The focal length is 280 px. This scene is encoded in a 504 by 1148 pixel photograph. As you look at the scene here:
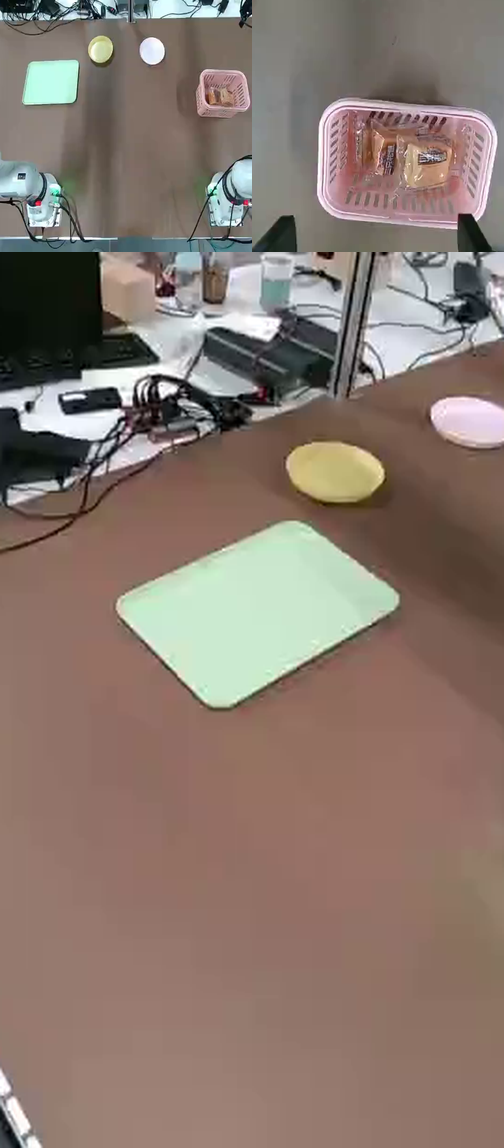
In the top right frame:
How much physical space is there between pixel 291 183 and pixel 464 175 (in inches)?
14.67

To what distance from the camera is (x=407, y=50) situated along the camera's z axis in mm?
541

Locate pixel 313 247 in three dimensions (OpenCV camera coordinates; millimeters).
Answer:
(-149, 283, 667)

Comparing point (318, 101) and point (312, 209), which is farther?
point (312, 209)

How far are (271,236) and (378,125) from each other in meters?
0.418

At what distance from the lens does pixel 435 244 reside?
63.7 centimetres

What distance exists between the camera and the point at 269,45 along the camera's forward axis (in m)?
0.565

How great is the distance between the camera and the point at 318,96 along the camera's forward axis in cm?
58.1

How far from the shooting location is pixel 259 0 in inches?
21.48

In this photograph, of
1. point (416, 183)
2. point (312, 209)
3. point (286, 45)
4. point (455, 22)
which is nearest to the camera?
point (416, 183)

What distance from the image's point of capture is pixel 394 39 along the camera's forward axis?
0.538m

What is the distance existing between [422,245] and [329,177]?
0.311m

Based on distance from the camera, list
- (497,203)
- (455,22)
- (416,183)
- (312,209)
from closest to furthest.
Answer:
(416,183)
(455,22)
(497,203)
(312,209)

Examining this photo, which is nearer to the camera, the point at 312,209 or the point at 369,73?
the point at 369,73

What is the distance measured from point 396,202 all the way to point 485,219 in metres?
0.241

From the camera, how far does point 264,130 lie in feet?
1.998

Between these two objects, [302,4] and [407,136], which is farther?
[302,4]

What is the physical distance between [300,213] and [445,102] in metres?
0.408

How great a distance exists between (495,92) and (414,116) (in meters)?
0.170

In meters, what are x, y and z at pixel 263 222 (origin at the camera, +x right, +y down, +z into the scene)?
(-0.262, 0.223, 0.663)

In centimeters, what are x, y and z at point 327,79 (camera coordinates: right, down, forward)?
(-10.1, -9.4, 57.1)

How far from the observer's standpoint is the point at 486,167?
0.431m

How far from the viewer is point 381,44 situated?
0.543 m
